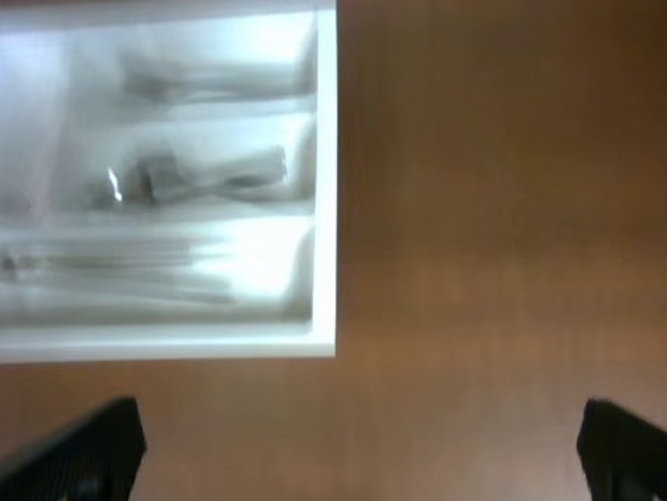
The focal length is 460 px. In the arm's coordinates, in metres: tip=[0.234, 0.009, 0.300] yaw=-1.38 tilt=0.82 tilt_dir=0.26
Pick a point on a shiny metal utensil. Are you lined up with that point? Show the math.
Shiny metal utensil: at (151, 185)
Spot straight below the gripper: (382, 434)
Error right in the image ~ -0.236 m
Error up in the image ~ 0.239 m
Image right, in the arm's axes = (cos(yaw), sin(yaw)) = (cos(-1.38), sin(-1.38)) = (0.190, -0.982)
Image up, in the arm's axes = (-sin(yaw), cos(yaw)) = (0.982, 0.190)
Move = error right * image right + error up * image up = -0.236 * (0.190, -0.982) + 0.239 * (0.982, 0.190) = (0.190, 0.277) m
Target = tip + move = (0.234, 0.009) + (0.190, 0.277) = (0.424, 0.286) m
Distance to move = sqrt(0.190**2 + 0.277**2) = 0.336 m
Lined up (within 0.02 m)? 0.336 >= 0.02, so no
